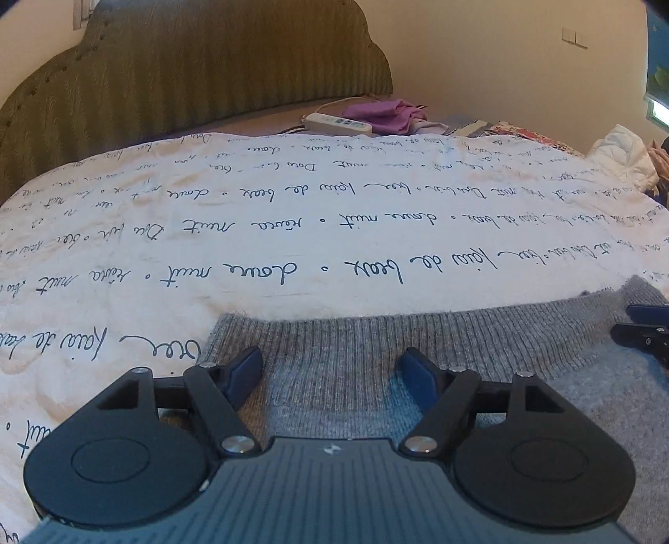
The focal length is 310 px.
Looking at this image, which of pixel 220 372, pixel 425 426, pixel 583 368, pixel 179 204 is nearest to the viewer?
pixel 425 426

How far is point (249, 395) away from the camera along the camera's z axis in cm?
12.3

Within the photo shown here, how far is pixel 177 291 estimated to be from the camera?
182 millimetres

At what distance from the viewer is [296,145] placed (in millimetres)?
414

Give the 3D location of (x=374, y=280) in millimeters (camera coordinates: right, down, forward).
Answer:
(29, -1, 202)

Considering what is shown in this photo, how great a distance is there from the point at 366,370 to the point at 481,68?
2035mm

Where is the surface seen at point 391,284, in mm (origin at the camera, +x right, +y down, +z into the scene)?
(40, 1, 200)

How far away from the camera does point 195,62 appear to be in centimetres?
67.5

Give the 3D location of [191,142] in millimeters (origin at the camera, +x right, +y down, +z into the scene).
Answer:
(-213, -217, 413)

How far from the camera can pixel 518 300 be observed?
0.191m

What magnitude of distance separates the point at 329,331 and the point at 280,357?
0.094ft

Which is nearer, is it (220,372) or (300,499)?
(300,499)

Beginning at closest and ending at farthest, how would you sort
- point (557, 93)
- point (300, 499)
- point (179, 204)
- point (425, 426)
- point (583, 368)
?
point (300, 499)
point (425, 426)
point (583, 368)
point (179, 204)
point (557, 93)

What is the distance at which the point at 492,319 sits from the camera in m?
0.162

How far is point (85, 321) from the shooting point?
0.507 ft

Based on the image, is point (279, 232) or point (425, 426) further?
point (279, 232)

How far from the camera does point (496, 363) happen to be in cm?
14.0

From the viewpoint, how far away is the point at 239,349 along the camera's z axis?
0.455 ft

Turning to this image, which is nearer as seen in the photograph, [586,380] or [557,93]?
[586,380]

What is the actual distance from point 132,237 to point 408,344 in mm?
236

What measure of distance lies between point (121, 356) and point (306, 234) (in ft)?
0.525

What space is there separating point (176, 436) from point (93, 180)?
459 millimetres

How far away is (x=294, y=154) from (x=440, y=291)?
0.935ft
